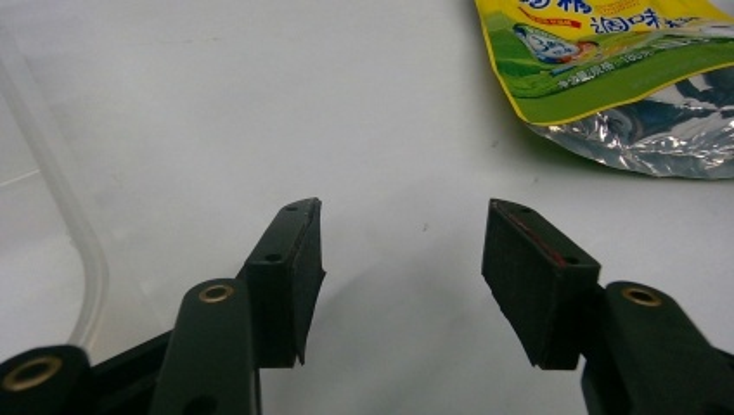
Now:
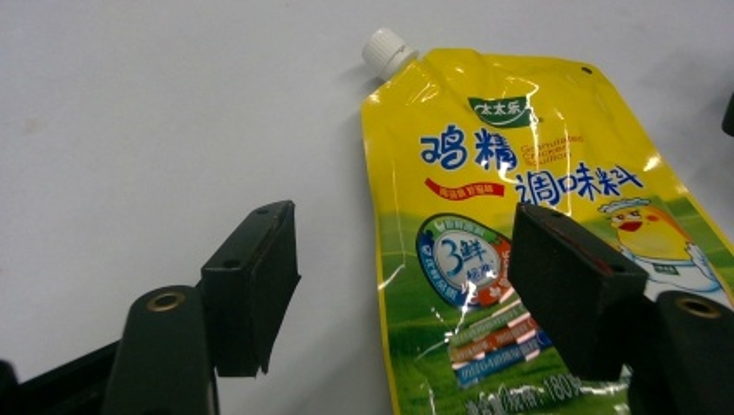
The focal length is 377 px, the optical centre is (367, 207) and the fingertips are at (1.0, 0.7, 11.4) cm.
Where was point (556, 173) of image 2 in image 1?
[626, 15]
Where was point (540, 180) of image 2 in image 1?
[612, 22]
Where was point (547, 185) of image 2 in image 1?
[618, 24]
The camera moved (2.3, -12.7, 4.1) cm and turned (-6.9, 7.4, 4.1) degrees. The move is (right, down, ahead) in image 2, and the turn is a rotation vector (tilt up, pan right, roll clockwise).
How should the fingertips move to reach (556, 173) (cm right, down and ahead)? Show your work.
In image 1: (626, 15)
Lens distortion: small
With the camera's turn undone = (626, 15) rotated by (6.9, -7.4, -4.1) degrees = (560, -45)
Parallax in y = -45 − 173 = -218 px
Pixels from centre = -45 − 207 = -252 px
Depth = (focal length × move down − pixels from centre × move ahead) / parallax = (377 × (-12.7) − (-252) × 4.1) / (-218) = (-4787.9 − (-1033.2)) / (-218) = -3754.7 / (-218) = 17.2 cm
Right of the camera = (x − centre x) × depth / focal length = (556 − 367) × 17.2 / 377 = 8.6 cm
Down from the camera = (y − centre y) × depth / focal length = (173 − 207) × 17.2 / 377 = -1.6 cm
Offset = (right, down, depth) − fingertips = (8.6, -1.6, 17.2) − (1.0, 0.7, 11.4) = (7.6, -2.3, 5.8) cm
Is that point where the fingertips would close? no
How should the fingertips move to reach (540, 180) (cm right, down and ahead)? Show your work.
In image 1: (612, 22)
Lens distortion: small
With the camera's turn undone = (612, 22) rotated by (6.9, -7.4, -4.1) degrees = (547, -38)
Parallax in y = -38 − 180 = -218 px
Pixels from centre = -38 − 207 = -245 px
Depth = (focal length × move down − pixels from centre × move ahead) / parallax = (377 × (-12.7) − (-245) × 4.1) / (-218) = (-4787.9 − (-1004.5)) / (-218) = -3783.4 / (-218) = 17.4 cm
Right of the camera = (x − centre x) × depth / focal length = (540 − 367) × 17.4 / 377 = 8.0 cm
Down from the camera = (y − centre y) × depth / focal length = (180 − 207) × 17.4 / 377 = -1.2 cm
Offset = (right, down, depth) − fingertips = (8.0, -1.2, 17.4) − (1.0, 0.7, 11.4) = (7.0, -1.9, 6.0) cm
Is that point where the fingertips would close? no
